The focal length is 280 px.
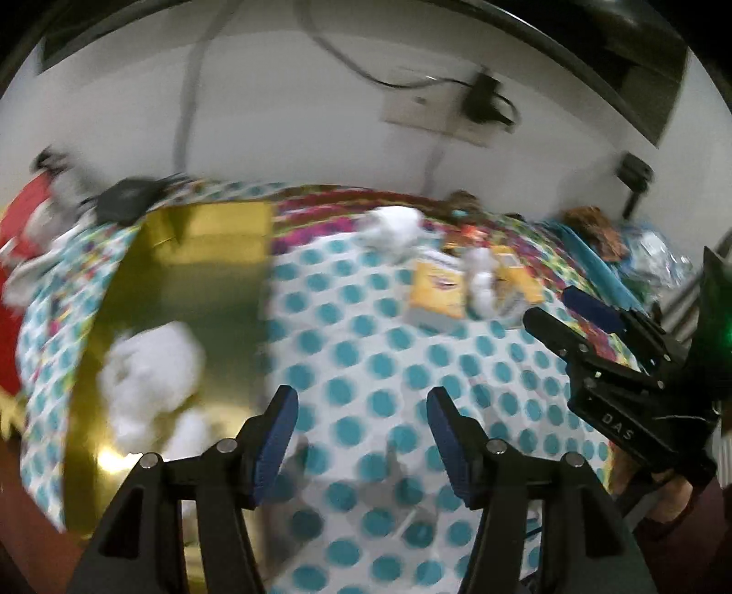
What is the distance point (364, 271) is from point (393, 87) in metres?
0.256

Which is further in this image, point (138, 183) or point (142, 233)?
point (138, 183)

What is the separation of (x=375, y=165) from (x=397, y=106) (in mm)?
101

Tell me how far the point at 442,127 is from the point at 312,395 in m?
0.385

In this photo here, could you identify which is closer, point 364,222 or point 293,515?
point 293,515

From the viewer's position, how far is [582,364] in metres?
0.108

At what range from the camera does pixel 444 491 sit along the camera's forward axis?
0.183m

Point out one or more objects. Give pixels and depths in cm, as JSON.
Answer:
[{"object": "dotted cloth", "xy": [389, 365], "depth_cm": 24.2}, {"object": "white soft toy", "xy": [151, 365], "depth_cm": 15.2}, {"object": "gold box", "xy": [183, 292], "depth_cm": 24.1}]

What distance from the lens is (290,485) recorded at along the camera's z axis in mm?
170

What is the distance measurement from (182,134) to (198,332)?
1.039 ft

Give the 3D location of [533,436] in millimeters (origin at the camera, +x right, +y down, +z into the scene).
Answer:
(168, 118, 218)

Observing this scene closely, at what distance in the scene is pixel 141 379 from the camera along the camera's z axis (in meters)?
0.147

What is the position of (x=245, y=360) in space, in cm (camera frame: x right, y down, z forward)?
(-9.6, 3.7, 21.7)

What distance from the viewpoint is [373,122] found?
324 mm

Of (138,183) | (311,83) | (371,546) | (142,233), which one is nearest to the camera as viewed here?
(371,546)

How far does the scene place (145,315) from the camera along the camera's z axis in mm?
215

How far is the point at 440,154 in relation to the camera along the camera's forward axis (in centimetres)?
36.8

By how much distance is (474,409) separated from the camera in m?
0.229
